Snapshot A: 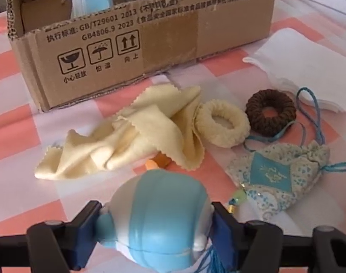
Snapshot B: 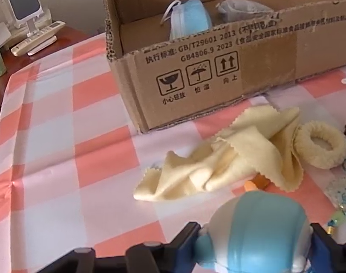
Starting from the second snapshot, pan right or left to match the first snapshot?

right

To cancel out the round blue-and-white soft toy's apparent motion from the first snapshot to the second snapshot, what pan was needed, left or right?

right

